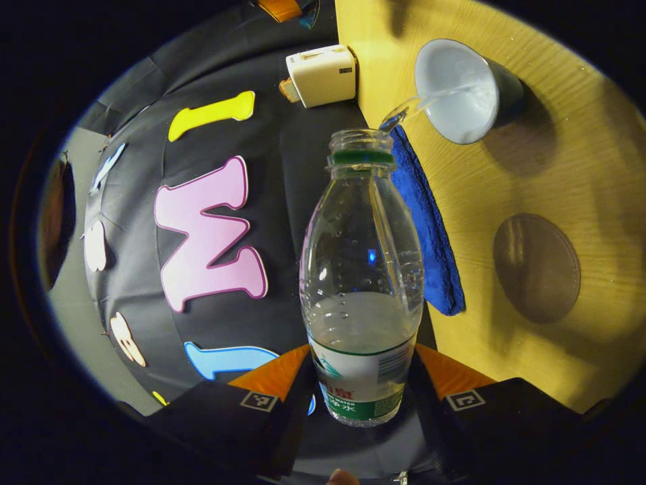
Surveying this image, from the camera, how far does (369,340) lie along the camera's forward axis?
0.079 metres

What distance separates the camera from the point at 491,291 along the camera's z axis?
0.482 feet

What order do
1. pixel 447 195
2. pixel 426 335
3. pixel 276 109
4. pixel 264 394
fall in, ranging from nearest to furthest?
pixel 264 394 < pixel 447 195 < pixel 426 335 < pixel 276 109

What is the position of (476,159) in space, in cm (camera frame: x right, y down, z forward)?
(10.8, -7.1, 11.9)

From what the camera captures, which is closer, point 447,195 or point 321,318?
point 321,318

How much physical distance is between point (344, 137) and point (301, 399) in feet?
0.465

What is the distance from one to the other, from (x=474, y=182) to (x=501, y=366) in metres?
0.211

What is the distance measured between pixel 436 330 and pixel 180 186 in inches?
28.22

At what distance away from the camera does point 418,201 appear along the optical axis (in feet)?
0.818

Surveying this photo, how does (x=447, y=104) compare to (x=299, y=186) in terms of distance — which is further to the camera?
(x=299, y=186)

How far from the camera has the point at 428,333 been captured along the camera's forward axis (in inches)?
16.05

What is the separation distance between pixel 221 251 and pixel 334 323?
0.410m

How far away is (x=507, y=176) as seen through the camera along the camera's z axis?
92 mm

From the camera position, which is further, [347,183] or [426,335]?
[426,335]

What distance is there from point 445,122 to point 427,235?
7.54 inches

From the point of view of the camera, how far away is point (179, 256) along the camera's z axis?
1.418 feet

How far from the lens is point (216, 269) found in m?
0.422

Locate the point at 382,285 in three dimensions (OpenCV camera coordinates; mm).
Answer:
(22, 19, 79)

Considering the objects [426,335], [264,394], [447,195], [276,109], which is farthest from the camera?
[276,109]

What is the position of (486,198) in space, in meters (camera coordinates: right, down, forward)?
(0.118, -0.039, 0.125)

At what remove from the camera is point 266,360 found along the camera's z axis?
1.274 feet

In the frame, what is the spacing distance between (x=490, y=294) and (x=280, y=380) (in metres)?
0.185

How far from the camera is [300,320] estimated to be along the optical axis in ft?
1.331
